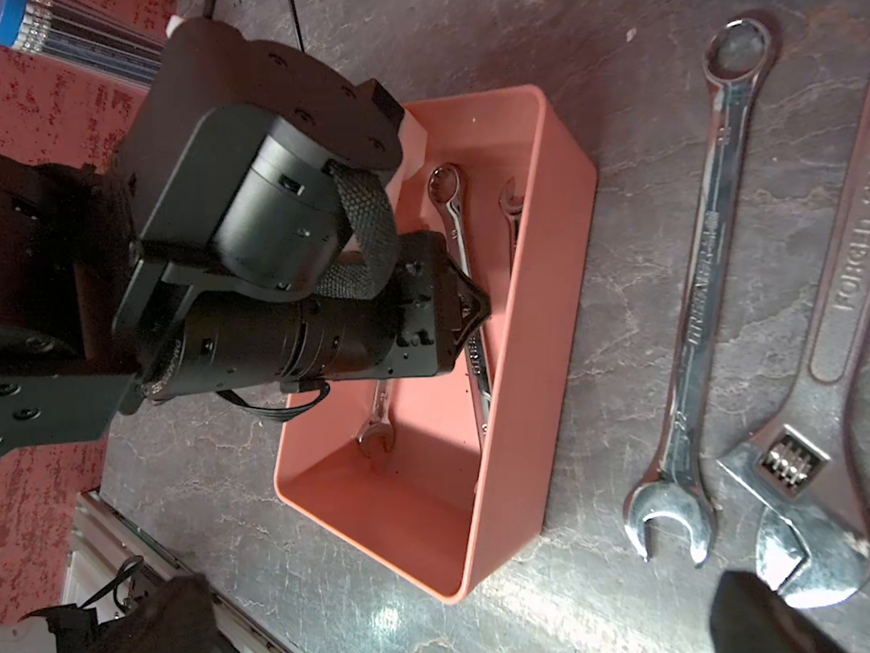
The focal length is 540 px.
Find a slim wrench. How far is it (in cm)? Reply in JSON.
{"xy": [449, 173], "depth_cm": 38.4}
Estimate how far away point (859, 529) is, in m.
0.221
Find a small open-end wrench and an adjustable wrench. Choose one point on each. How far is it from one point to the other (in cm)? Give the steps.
Small open-end wrench: at (669, 492), depth ≈ 27.3 cm
Adjustable wrench: at (793, 464), depth ≈ 24.0 cm
Offset in the image plane ≈ 4.7 cm
Depth offset = 27.3 - 24.0 = 3.3 cm
Total distance = √(offset in the image plane² + depth offset²) = √(4.7² + 3.3²) = 5.7 cm
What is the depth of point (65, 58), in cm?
51.5
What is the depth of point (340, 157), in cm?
16.0
